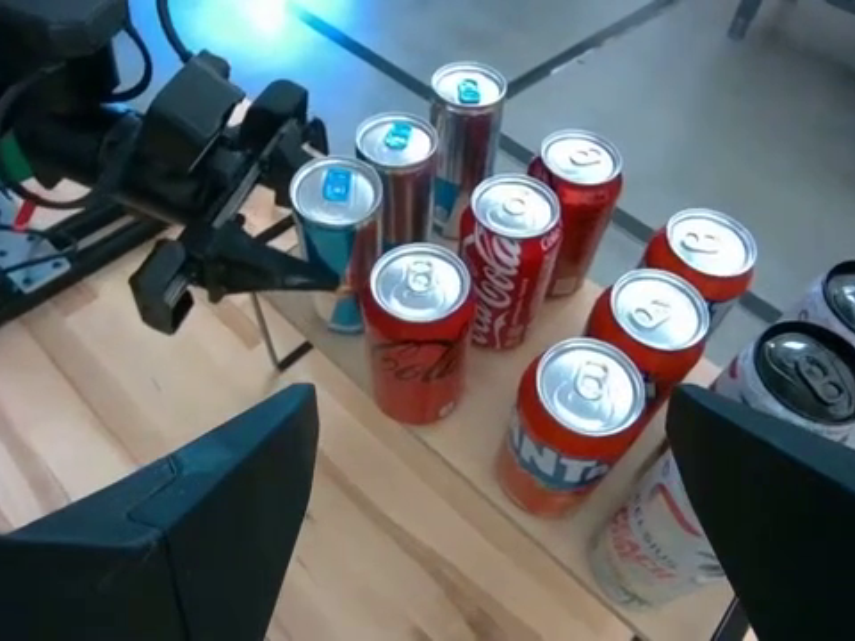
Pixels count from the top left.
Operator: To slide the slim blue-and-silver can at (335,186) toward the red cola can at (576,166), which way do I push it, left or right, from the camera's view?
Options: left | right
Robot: right
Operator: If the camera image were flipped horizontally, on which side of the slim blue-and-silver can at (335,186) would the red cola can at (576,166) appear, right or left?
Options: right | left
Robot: left
